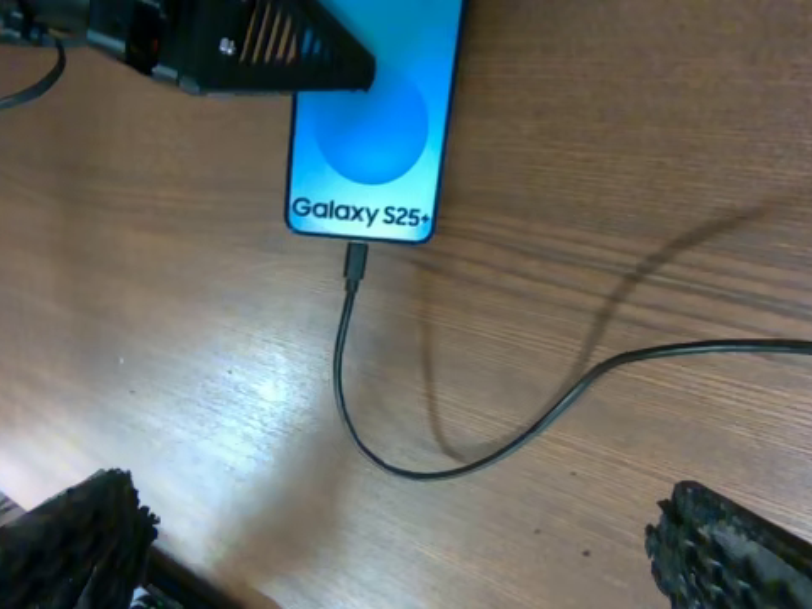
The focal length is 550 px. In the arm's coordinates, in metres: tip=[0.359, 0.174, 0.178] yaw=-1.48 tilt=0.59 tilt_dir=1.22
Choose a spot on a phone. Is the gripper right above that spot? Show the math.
Phone: at (367, 136)
Going straight down, the gripper lands at: (620, 314)
Offset right in the image: about -0.114 m
Offset up in the image: about 0.081 m
Image right, in the arm's axes = (cos(yaw), sin(yaw)) = (cos(-1.48), sin(-1.48)) = (0.091, -0.996)
Image up, in the arm's axes = (-sin(yaw), cos(yaw)) = (0.996, 0.091)
Move = offset right * image right + offset up * image up = -0.114 * (0.091, -0.996) + 0.081 * (0.996, 0.091) = (0.070, 0.121) m
New position = tip + move = (0.359, 0.174) + (0.070, 0.121) = (0.429, 0.295) m
Length of the move = sqrt(0.070^2 + 0.121^2) = 0.140 m
Lined up (within 0.02 m)? 0.140 >= 0.02, so no
